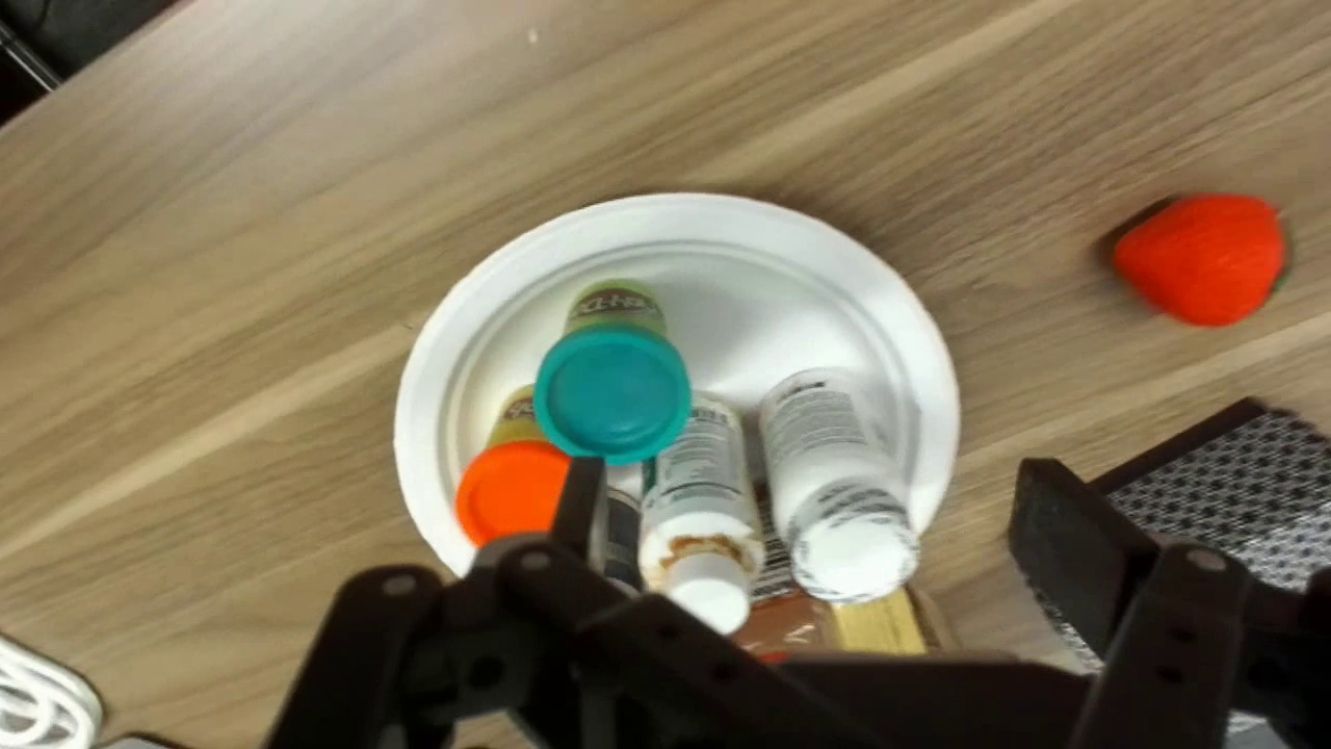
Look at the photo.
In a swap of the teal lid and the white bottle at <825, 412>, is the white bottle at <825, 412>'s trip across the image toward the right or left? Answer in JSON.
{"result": "left"}
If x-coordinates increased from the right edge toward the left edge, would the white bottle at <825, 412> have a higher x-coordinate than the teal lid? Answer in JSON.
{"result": "no"}
